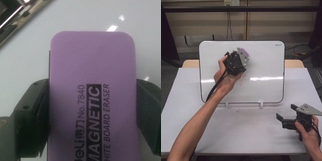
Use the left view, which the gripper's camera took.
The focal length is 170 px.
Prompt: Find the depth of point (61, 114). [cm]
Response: 9.1 cm or so.

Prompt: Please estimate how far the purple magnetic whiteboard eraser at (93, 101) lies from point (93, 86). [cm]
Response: About 0.8 cm.

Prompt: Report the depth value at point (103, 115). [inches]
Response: About 3.6 in.

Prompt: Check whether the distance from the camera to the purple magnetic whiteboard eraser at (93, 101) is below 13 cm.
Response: Yes.

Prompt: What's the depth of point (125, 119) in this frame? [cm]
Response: It's about 9.1 cm away.

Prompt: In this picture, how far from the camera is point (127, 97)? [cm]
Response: Point (127, 97) sits about 9.2 cm away.

